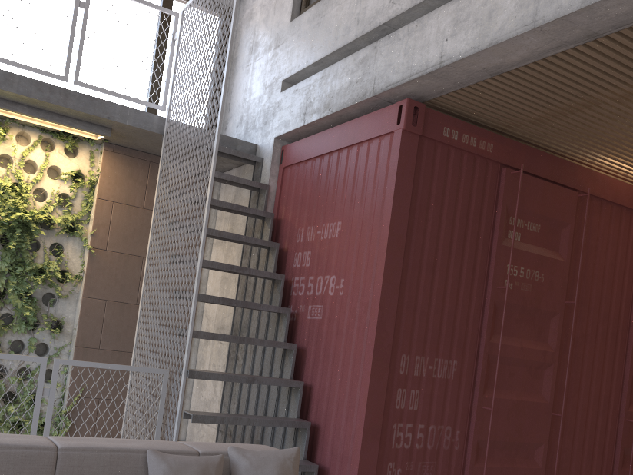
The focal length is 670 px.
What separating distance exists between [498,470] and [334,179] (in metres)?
2.74

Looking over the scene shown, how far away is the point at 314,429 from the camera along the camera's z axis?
17.2 ft

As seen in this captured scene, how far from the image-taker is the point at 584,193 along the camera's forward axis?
6.06 m

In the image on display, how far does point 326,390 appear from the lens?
17.1 ft

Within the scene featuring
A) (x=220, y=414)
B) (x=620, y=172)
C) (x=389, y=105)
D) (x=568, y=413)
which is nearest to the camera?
(x=220, y=414)

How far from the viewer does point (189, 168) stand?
18.2 ft

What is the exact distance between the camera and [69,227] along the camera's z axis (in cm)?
686

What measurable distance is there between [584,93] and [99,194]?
4.56 m

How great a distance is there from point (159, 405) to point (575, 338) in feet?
11.9

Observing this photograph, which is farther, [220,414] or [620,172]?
[620,172]

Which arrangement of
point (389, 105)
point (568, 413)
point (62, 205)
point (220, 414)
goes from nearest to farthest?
point (220, 414) < point (389, 105) < point (568, 413) < point (62, 205)

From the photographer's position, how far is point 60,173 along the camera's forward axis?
273 inches

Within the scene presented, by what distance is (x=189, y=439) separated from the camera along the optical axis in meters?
7.06

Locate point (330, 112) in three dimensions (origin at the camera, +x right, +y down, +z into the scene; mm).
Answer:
(116, -1025, 5756)

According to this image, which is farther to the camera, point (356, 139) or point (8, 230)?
point (8, 230)

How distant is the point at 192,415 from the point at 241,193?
9.74ft

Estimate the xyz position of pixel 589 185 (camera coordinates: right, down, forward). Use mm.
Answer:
(2402, -446, 6070)

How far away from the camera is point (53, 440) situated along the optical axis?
9.15ft

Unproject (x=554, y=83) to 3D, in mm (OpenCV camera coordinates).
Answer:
(1564, -1002, 4617)

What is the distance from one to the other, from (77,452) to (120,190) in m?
4.62

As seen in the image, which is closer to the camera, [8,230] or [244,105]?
[8,230]

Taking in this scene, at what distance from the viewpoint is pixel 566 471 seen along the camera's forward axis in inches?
228

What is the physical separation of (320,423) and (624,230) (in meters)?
3.41
